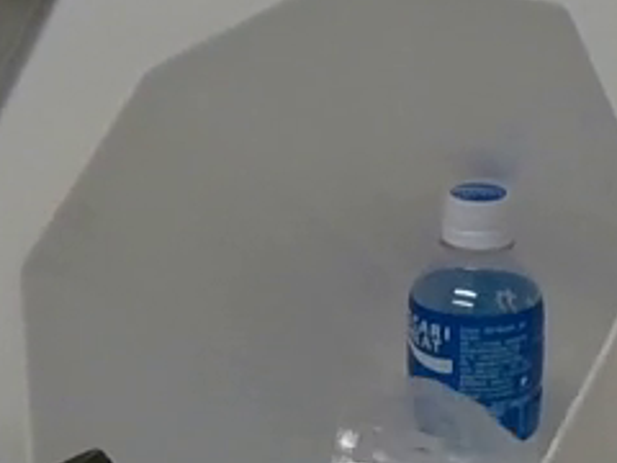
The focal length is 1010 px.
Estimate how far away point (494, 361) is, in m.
0.433
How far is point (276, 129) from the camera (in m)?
0.393
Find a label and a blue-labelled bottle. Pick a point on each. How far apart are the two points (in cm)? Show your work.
Label: pixel (487, 356), depth ≈ 43.3 cm
Blue-labelled bottle: pixel (474, 302), depth ≈ 43.0 cm
Offset in the image plane ≈ 2.4 cm
Depth offset = 43.3 - 43.0 = 0.3 cm
Straight-line distance = √(offset in the image plane² + depth offset²) = √(2.4² + 0.3²) = 2.4 cm
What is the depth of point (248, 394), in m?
0.428
